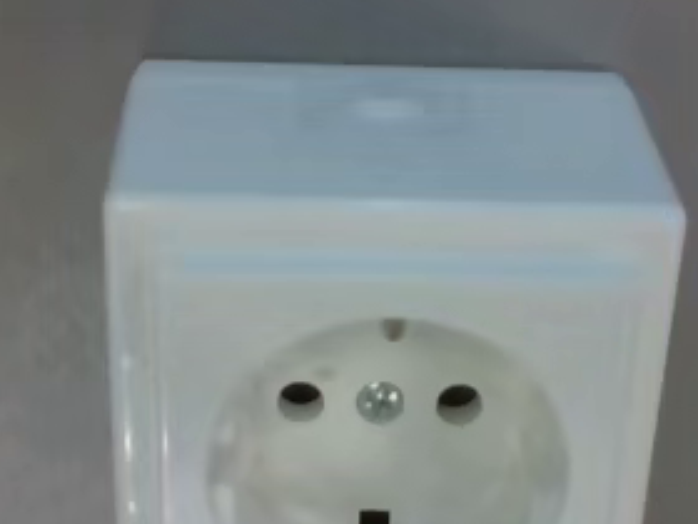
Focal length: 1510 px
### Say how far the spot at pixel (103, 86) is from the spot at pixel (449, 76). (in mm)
45 mm

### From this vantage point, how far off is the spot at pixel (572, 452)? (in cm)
16.1 cm

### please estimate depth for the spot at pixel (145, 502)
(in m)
0.163 m

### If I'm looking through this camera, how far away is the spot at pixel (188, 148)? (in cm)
16.4 cm

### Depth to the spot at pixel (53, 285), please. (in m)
0.207 m

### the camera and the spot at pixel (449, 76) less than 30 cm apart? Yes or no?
yes

